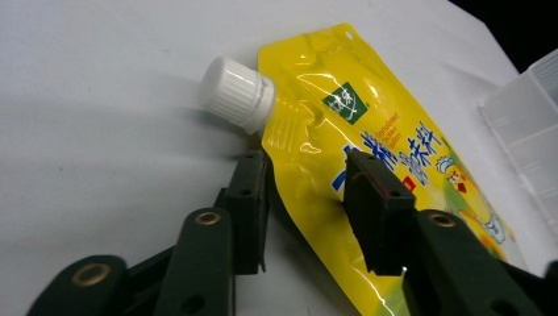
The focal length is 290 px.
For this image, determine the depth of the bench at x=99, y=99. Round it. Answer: It's 10cm away.
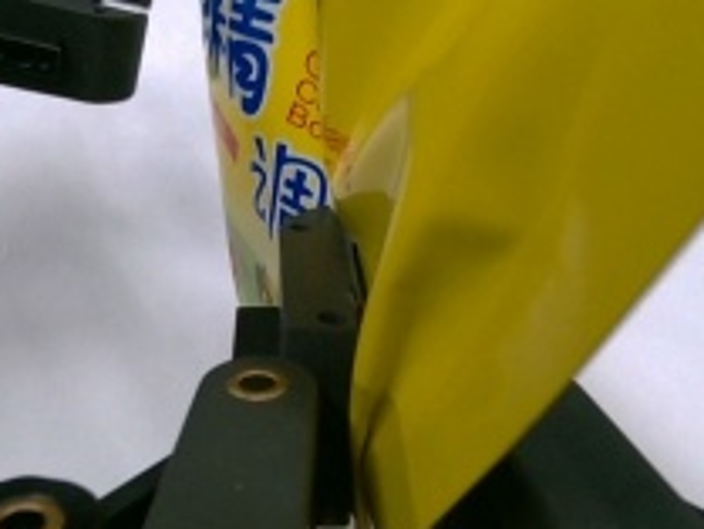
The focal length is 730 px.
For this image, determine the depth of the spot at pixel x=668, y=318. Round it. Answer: It's 23cm away.
